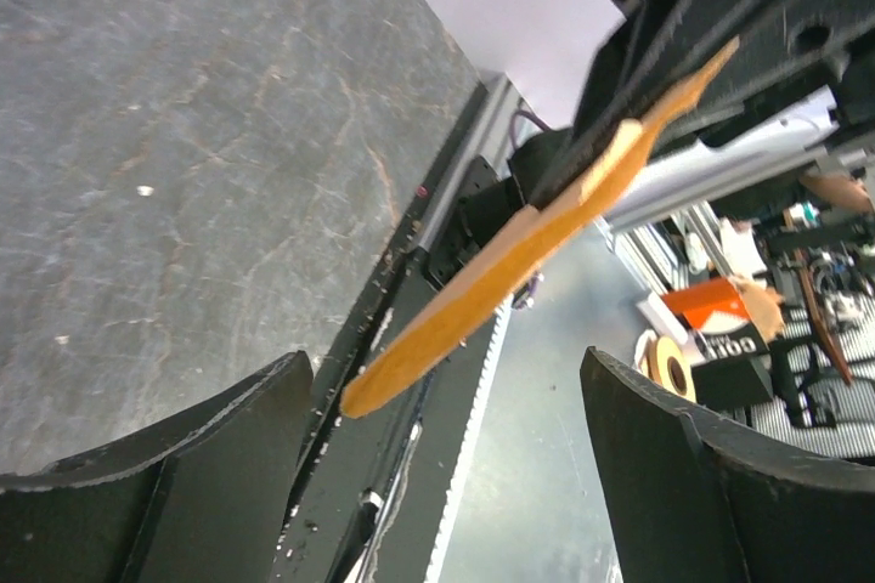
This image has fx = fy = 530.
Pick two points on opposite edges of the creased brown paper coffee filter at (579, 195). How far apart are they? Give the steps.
Real size ≈ 14.2 cm
Endpoints: (342, 412), (724, 63)
Apparent size = sqrt((724 - 342)^2 + (412 - 63)^2) = 517 px
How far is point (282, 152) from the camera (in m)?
0.390
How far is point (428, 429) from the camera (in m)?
0.409
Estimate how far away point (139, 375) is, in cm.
27.1
